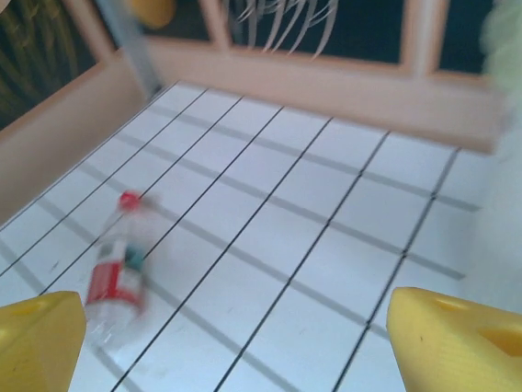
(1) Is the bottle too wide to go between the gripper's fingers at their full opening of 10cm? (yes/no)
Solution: no
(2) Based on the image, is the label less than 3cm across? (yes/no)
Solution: no
